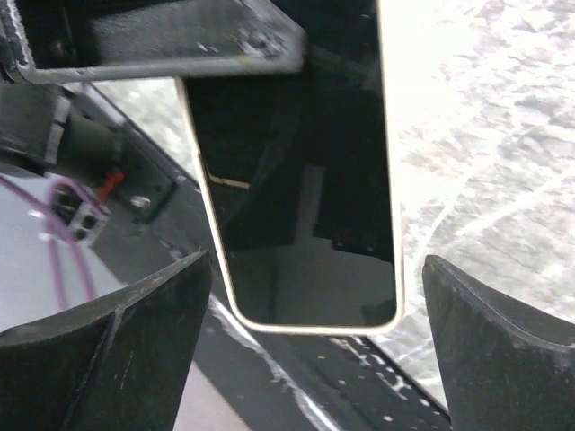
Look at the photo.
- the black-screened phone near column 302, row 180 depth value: 137 millimetres.
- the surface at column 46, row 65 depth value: 125 millimetres.
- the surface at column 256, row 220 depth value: 149 millimetres.
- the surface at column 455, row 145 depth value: 290 millimetres.
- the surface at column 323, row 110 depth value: 126 millimetres.
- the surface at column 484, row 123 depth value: 283 millimetres.
